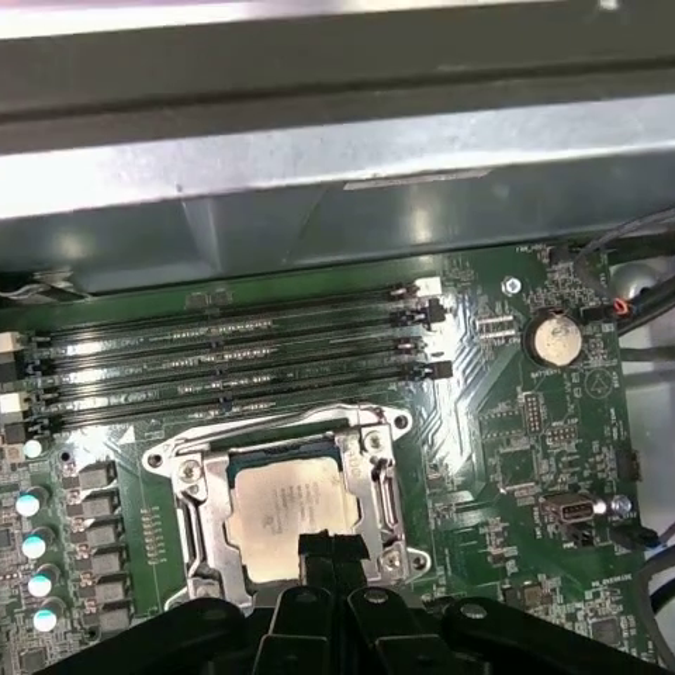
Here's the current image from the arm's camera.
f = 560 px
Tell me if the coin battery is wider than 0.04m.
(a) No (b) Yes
a
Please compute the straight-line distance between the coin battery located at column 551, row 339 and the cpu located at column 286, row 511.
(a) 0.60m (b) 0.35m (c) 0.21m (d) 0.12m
d
